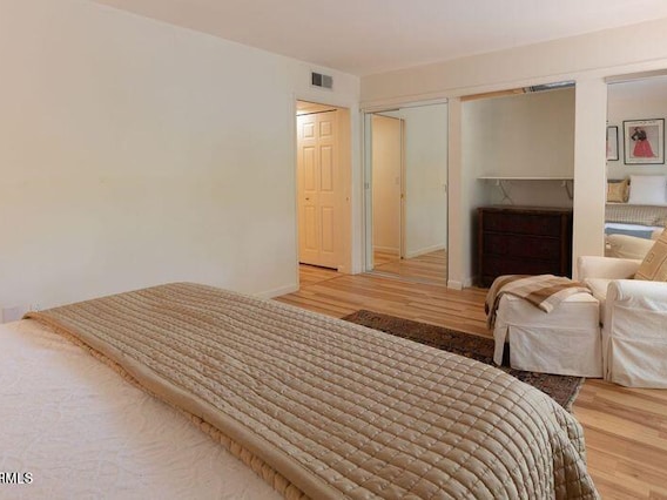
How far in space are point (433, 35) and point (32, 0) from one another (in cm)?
299

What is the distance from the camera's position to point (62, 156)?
3168 millimetres

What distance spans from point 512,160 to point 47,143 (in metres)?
4.49

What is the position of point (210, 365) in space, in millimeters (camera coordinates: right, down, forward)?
(-336, 317, 1303)

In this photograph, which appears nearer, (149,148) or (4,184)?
(4,184)

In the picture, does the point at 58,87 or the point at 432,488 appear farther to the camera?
the point at 58,87

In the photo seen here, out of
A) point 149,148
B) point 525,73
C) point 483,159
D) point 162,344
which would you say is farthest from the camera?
point 483,159

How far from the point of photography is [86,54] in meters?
3.23

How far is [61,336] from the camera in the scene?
165cm

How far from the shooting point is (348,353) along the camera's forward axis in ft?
4.52

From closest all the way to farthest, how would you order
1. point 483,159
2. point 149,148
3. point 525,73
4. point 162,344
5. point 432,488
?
point 432,488 < point 162,344 < point 149,148 < point 525,73 < point 483,159

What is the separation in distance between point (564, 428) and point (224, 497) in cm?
84

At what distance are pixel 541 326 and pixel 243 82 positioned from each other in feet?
10.5

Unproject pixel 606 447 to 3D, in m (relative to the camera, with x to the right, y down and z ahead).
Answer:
(1.20, 0.87, 2.13)

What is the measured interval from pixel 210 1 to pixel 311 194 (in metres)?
3.23

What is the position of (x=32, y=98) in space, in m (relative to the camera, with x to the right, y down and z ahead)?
(-1.91, -0.97, 3.00)

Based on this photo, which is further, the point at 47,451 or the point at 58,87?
the point at 58,87

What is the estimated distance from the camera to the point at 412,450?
897 millimetres

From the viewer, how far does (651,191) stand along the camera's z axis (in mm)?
3929

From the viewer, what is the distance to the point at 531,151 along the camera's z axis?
16.9ft

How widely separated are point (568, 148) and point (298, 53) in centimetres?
280

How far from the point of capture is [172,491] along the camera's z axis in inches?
31.6

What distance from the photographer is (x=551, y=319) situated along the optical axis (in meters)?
2.85
